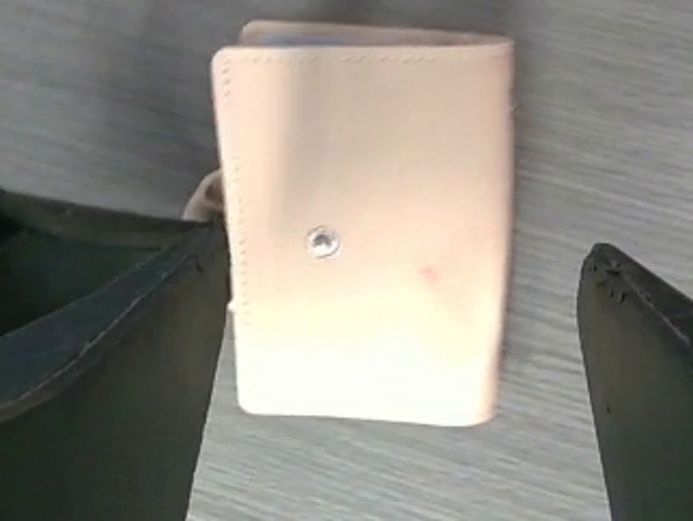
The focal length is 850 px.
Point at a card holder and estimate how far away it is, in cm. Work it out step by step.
Position in the image: (364, 136)
Edge pixels: (225, 219), (512, 229)
Apparent size = sqrt((512 - 225)^2 + (229 - 219)^2) = 287 px
Physical size: about 7.5 cm
Depth = focal length * physical size / apparent size = 850 * 7.5 / 287 = 22.2 cm
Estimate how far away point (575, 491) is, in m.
0.25
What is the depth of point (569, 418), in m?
0.25
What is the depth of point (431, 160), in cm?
21.4
